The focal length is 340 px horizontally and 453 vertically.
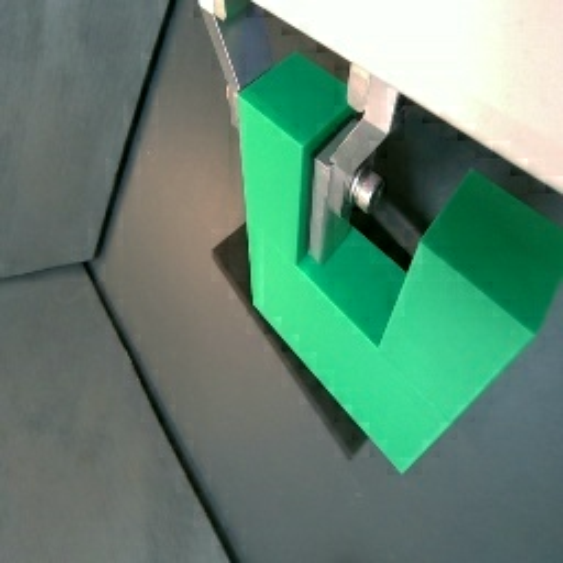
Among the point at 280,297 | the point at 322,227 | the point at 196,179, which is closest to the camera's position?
the point at 322,227

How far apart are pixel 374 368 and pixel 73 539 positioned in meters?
0.27

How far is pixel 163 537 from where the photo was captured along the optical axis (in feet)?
0.89

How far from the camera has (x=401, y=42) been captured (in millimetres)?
67

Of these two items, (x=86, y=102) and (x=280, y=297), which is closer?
(x=280, y=297)

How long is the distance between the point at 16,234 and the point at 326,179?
0.35 metres

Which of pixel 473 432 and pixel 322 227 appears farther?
pixel 473 432

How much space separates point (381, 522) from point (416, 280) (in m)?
0.15

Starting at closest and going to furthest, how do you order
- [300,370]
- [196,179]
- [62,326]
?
[300,370] < [196,179] < [62,326]

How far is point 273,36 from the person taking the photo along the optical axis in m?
0.22

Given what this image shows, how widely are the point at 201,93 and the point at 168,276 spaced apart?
0.12 m

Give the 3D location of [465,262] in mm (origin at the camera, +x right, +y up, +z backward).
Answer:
(49, 4, -88)

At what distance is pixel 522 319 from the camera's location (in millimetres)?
82

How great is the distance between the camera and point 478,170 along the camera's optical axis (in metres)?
0.16

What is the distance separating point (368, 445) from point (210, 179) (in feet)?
0.59

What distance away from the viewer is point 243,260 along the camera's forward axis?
0.697 ft

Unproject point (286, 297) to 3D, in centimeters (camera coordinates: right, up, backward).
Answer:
(0.5, -0.6, -16.0)

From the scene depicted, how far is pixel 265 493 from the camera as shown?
251mm

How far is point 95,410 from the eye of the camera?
12.10 inches

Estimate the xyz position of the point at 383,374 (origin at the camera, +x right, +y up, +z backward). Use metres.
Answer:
(0.041, -0.027, -0.131)

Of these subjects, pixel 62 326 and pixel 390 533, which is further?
pixel 62 326

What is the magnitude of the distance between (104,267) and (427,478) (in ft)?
1.05

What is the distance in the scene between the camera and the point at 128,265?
327 millimetres
